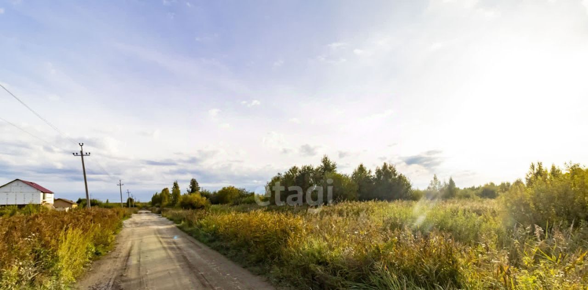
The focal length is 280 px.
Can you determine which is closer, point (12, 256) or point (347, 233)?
point (12, 256)

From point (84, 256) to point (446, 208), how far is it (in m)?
13.0

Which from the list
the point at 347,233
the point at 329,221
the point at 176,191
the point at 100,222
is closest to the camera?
the point at 347,233

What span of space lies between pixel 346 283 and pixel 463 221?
5398 mm

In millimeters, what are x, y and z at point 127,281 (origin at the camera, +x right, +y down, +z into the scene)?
(-3972, 3253, 6641)

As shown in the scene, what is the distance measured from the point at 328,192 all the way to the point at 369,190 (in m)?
12.8

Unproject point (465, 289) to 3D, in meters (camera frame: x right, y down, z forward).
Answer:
(2.46, 2.08, 4.00)

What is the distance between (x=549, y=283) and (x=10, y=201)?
250 feet

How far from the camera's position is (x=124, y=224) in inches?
1094

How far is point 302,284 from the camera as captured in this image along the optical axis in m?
5.97

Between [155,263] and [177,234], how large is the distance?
929cm

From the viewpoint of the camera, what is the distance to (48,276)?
18.7 ft

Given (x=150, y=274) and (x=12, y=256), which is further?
(x=150, y=274)

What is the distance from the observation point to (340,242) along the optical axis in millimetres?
6703

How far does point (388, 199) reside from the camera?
145ft

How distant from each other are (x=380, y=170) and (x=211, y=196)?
33.7m

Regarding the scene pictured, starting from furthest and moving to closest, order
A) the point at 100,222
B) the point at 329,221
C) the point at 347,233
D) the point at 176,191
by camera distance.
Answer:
the point at 176,191
the point at 100,222
the point at 329,221
the point at 347,233

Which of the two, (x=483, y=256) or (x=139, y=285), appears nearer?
(x=483, y=256)

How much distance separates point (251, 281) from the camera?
21.5ft

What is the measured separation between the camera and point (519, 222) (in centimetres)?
715

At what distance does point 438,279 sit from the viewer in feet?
14.6

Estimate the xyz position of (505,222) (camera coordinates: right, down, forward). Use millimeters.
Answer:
(5925, 2166, 7793)

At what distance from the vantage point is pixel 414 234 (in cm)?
873
